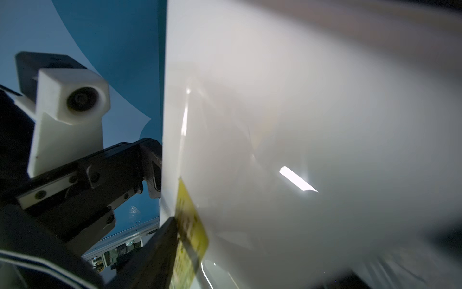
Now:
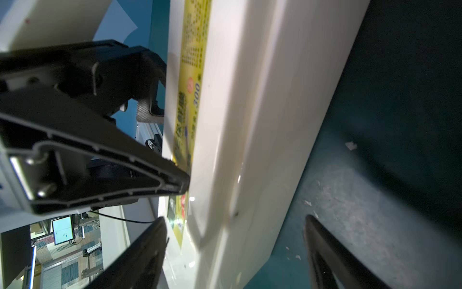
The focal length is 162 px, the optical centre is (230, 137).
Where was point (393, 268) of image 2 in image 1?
out of view
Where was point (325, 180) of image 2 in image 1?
out of view
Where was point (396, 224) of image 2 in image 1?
out of view
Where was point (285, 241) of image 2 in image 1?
out of view
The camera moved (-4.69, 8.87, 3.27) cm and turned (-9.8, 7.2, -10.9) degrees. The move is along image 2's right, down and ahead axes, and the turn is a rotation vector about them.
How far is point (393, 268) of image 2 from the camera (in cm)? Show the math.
Match in image 1: out of view, so can't triangulate
Depth: about 10.3 cm
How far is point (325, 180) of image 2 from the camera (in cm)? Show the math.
Match in image 1: out of view, so can't triangulate
Depth: about 12.9 cm
